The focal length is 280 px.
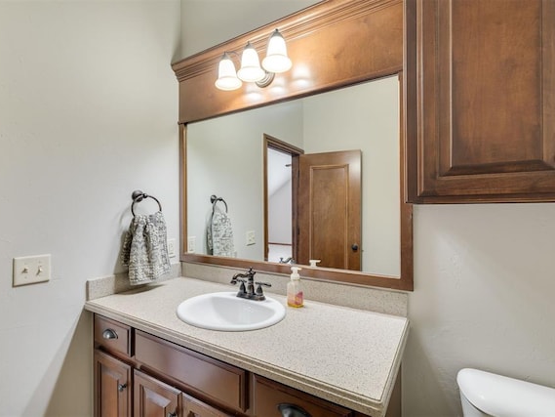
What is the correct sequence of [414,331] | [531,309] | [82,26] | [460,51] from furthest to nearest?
[82,26], [414,331], [531,309], [460,51]

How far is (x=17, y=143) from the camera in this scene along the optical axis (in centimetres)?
117

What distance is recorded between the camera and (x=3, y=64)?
3.73 ft

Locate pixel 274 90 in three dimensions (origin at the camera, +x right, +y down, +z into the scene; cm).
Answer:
(-1, -60, 144)

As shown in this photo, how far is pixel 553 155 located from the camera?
2.18 ft

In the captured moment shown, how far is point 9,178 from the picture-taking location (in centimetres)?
115

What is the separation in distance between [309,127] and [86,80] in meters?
1.09

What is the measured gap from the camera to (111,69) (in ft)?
4.84

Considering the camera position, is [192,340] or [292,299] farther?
[292,299]

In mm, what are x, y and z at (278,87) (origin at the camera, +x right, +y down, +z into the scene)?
(7, -605, 1424)

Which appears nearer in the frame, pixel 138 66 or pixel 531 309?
pixel 531 309

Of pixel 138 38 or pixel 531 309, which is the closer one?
pixel 531 309

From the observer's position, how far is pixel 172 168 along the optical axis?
1.78m

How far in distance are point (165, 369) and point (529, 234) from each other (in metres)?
1.36

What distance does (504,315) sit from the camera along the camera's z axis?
3.14 feet

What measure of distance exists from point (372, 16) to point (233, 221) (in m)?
1.23

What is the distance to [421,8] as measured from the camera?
0.80 metres

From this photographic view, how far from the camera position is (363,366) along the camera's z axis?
0.77 meters

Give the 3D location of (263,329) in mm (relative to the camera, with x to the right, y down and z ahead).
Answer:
(-47, 433, 1017)

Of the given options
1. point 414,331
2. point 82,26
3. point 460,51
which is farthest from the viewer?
point 82,26

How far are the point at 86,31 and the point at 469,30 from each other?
5.26 feet

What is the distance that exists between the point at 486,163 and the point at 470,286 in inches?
19.9

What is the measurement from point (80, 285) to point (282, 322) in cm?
99
